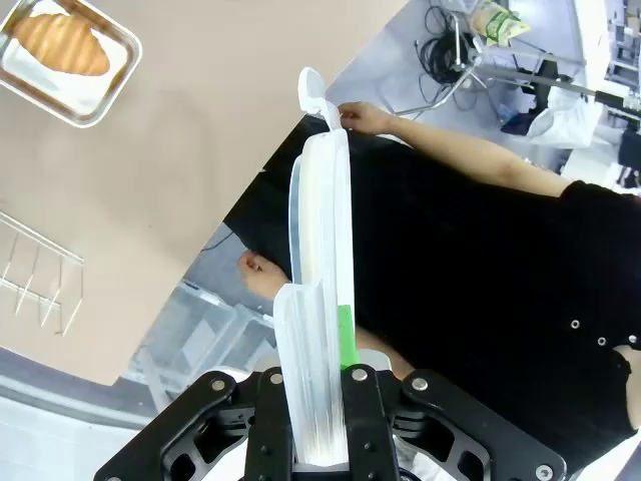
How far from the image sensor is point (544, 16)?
1.683 meters

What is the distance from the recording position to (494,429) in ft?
0.255

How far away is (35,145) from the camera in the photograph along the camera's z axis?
353 millimetres

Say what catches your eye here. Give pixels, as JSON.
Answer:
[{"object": "clear lid", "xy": [321, 300]}]

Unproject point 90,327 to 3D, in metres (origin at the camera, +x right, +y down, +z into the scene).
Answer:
(-0.369, 0.126, 0.497)

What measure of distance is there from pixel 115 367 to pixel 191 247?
26.3 centimetres

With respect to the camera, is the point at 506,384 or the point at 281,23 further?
the point at 281,23

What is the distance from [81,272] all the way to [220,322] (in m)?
1.280

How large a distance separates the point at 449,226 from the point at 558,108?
8.308 feet

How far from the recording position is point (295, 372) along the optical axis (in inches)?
3.77

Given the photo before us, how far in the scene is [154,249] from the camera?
1.711ft

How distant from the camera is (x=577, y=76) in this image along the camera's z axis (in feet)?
5.940

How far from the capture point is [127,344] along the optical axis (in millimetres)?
551

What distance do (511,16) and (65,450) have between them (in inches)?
125.36

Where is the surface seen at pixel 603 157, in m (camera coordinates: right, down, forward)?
(2.677, -0.861, 2.638)

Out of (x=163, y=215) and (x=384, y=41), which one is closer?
(x=163, y=215)

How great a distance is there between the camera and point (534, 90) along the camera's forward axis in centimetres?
234.6

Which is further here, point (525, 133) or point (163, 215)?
point (525, 133)
